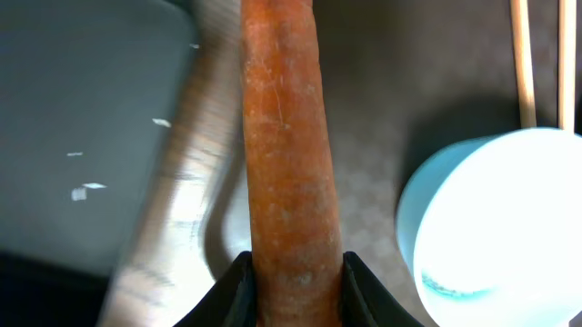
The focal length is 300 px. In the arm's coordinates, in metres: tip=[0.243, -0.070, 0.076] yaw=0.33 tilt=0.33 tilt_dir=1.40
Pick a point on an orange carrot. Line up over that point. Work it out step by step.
Orange carrot: pixel (292, 189)
Where the gripper would land: (290, 268)
Gap right in the image ≈ -0.001 m
Gap up in the image ≈ 0.029 m
Image right, in the arm's axes = (cos(yaw), sin(yaw)) = (cos(0.33), sin(0.33)) = (0.946, 0.324)
Image up, in the arm's axes = (-sin(yaw), cos(yaw)) = (-0.324, 0.946)
Move = gap right · image right + gap up · image up = -0.001 · (0.946, 0.324) + 0.029 · (-0.324, 0.946) = (-0.010, 0.027) m
Target = tip + move = (0.243, -0.070) + (-0.010, 0.027) = (0.233, -0.043) m
Length of the move = √((-0.010)² + 0.027²) = 0.029 m
Lined up before moving (within 0.02 m)? 0.029 ≥ 0.02, so no
